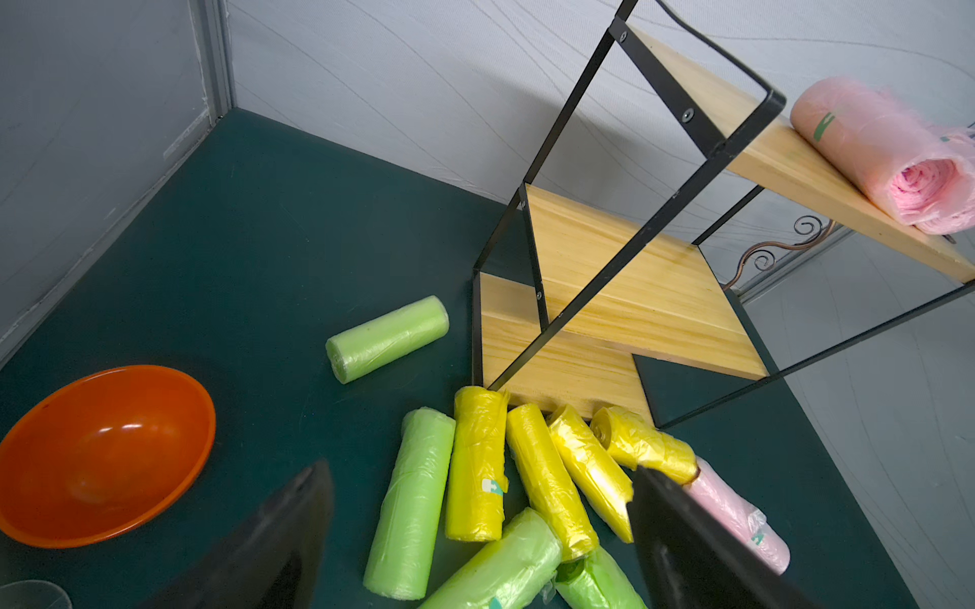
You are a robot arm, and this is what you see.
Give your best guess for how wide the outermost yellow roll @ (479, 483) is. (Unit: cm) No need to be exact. approx. 5 cm
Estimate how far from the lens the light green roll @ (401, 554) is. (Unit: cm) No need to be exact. approx. 28 cm
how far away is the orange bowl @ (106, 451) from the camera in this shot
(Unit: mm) approx. 258 mm
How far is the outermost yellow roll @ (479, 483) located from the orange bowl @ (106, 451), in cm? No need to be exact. approx. 29 cm
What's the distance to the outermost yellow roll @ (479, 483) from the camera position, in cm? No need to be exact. approx. 32 cm
